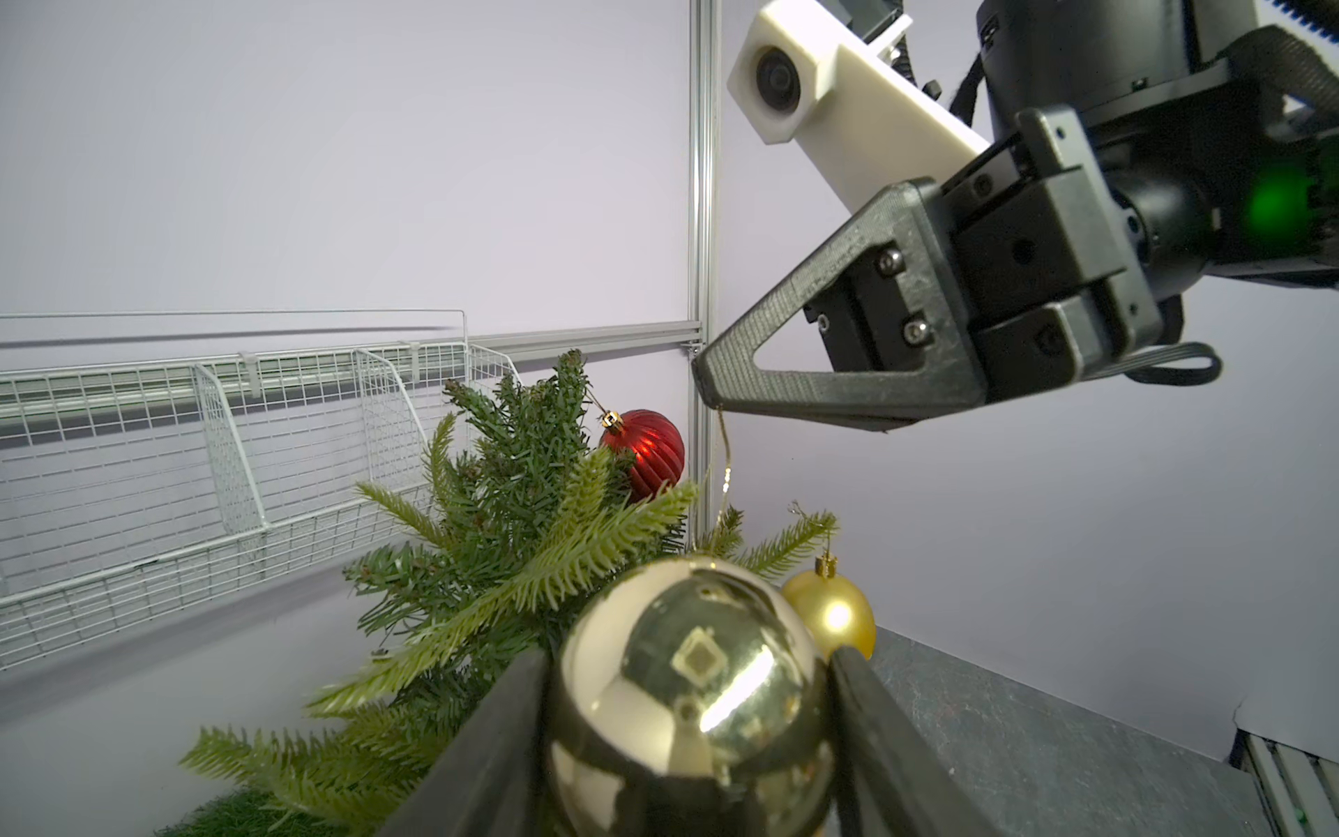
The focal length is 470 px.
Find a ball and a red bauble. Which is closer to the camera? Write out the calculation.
Ball: pixel (685, 725), depth ≈ 6.7 cm
Red bauble: pixel (639, 431), depth ≈ 29.3 cm
Comparison: 6.7 < 29.3
Closer to the camera: ball
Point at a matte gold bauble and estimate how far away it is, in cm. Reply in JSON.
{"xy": [830, 602], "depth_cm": 26.3}
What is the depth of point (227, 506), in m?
0.396
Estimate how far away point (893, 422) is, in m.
0.137
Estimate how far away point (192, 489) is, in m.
0.388
